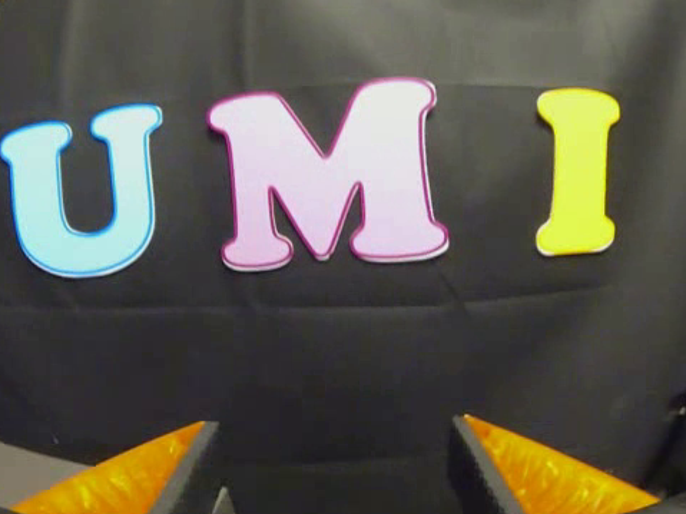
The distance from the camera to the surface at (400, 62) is 654 mm.
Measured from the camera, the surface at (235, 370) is 745 mm away.
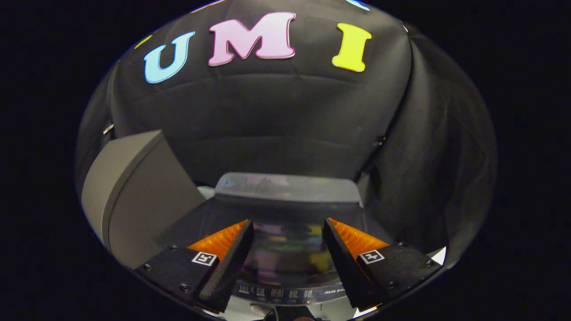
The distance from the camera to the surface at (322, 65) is 445 mm.
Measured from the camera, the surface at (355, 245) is 90 mm away.
